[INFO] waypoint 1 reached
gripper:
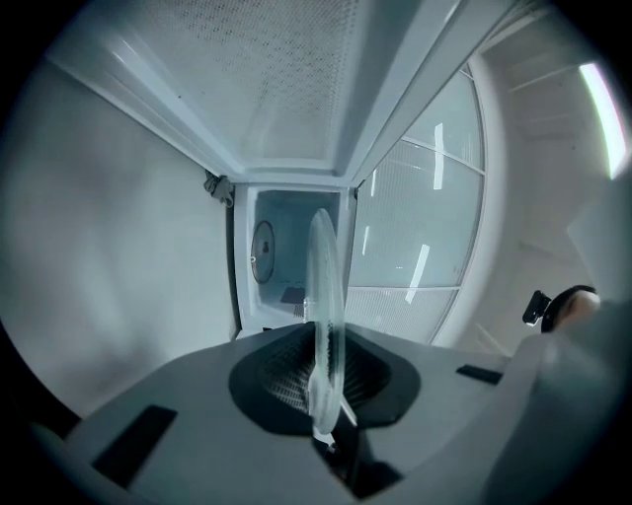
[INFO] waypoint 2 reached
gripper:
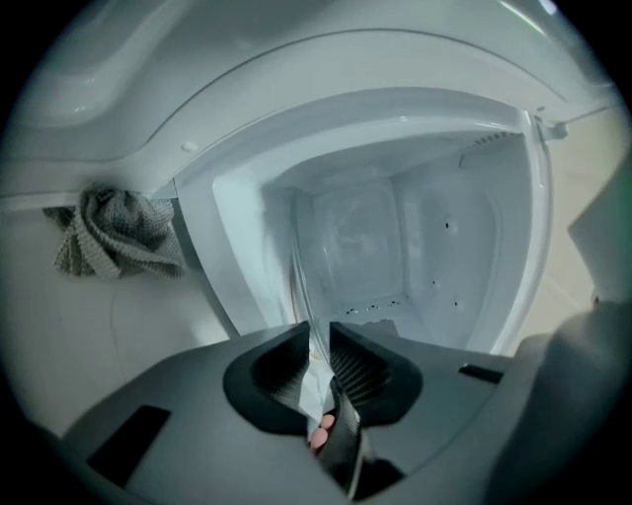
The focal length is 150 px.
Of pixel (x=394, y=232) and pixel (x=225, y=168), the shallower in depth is pixel (x=225, y=168).
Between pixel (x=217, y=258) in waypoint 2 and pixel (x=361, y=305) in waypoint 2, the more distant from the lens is pixel (x=361, y=305) in waypoint 2.
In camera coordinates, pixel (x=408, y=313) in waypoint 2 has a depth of 0.28 m.
